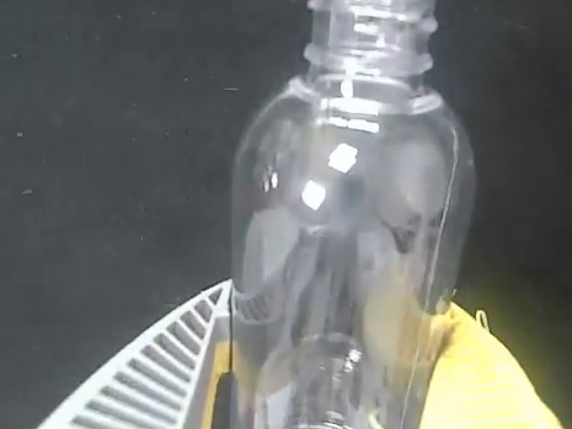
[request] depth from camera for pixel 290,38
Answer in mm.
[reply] roughly 196 mm
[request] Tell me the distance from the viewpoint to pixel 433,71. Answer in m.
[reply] roughly 0.187 m
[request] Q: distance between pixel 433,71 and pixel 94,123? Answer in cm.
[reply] roughly 12.7 cm
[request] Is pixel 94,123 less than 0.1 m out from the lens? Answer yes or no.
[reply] no
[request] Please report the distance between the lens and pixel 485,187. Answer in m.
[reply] roughly 0.187 m
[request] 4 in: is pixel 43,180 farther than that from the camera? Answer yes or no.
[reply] yes
